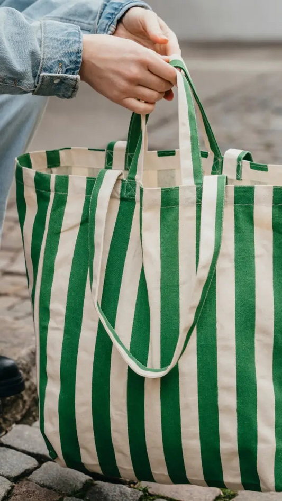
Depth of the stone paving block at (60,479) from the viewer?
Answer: 1.5 m
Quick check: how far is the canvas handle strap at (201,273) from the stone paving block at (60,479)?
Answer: 0.5 m
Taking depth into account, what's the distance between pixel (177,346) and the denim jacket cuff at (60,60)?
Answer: 0.4 m
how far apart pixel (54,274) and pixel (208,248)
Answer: 0.2 m
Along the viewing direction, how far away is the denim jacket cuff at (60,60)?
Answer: 1.3 m
